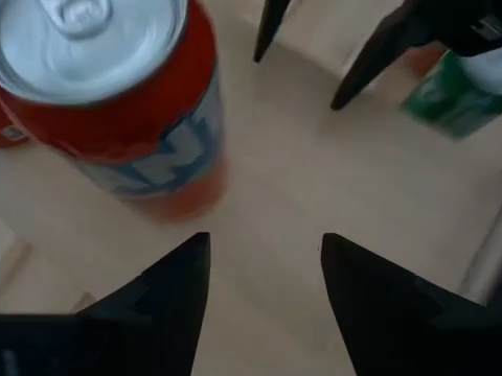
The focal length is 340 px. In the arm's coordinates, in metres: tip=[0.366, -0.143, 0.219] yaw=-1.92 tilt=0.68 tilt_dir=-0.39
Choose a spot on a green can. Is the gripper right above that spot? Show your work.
Green can: pixel (476, 87)
Where the gripper would land: (253, 272)
Offset right in the image ≈ 0.167 m
Offset up in the image ≈ 0.133 m
Image right, in the arm's axes = (cos(yaw), sin(yaw)) = (cos(-1.92), sin(-1.92)) = (-0.342, -0.940)
Image up, in the arm's axes = (-sin(yaw), cos(yaw)) = (0.940, -0.342)
Move = offset right · image right + offset up · image up = 0.167 · (-0.342, -0.940) + 0.133 · (0.940, -0.342) = (0.068, -0.202) m
Goal = tip + move = (0.366, -0.143) + (0.068, -0.202) = (0.434, -0.345) m
Distance to move = √(0.068² + (-0.202)²) = 0.213 m
Lined up (within 0.02 m)? 0.213 ≥ 0.02, so no
